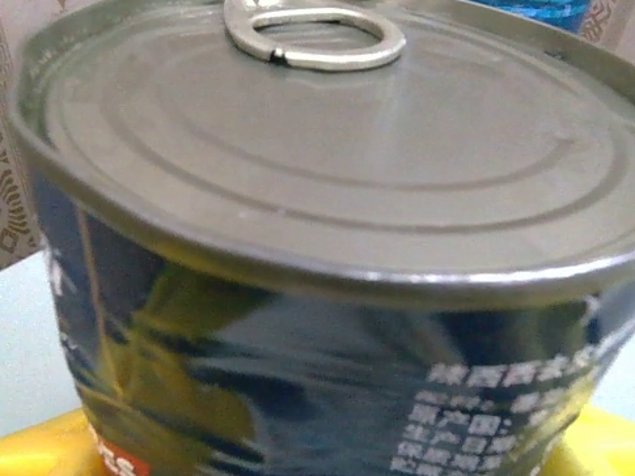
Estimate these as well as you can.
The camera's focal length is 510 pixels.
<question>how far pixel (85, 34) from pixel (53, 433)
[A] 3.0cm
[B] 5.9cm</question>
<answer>B</answer>
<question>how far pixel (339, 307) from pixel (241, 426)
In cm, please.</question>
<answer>1.7cm</answer>
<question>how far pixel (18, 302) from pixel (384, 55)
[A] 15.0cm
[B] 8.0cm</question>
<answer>A</answer>
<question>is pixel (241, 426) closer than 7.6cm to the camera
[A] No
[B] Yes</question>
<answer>B</answer>
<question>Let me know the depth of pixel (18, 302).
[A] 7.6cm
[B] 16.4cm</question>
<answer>B</answer>
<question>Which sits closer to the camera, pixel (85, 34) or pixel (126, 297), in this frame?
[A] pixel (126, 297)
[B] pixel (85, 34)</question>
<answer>A</answer>
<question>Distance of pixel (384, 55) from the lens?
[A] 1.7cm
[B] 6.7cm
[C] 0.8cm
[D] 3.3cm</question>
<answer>B</answer>
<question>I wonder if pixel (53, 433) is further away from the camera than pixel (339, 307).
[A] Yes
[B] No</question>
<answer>A</answer>
